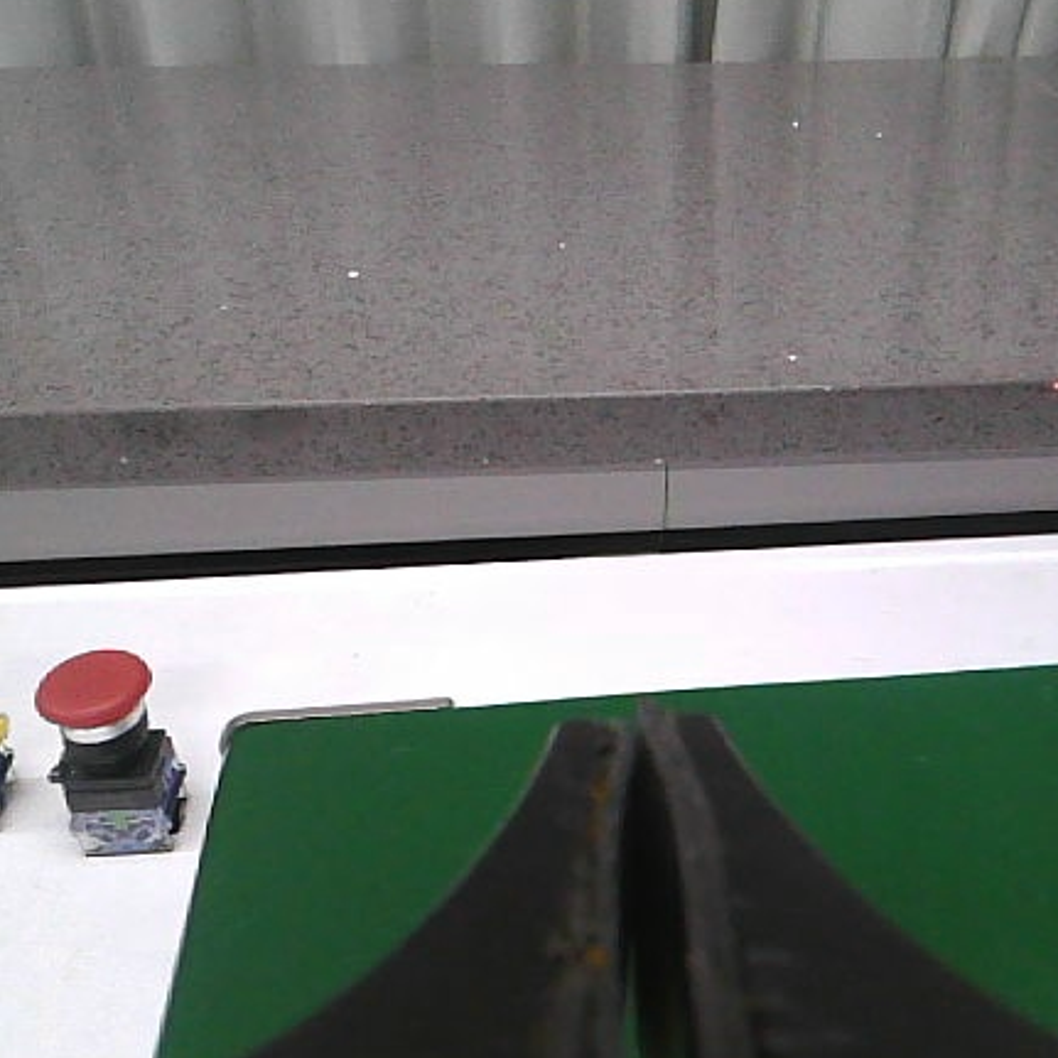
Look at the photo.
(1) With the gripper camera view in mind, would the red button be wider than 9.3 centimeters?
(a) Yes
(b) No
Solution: (b) No
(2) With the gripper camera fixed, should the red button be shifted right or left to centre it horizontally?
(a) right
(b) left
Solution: (a) right
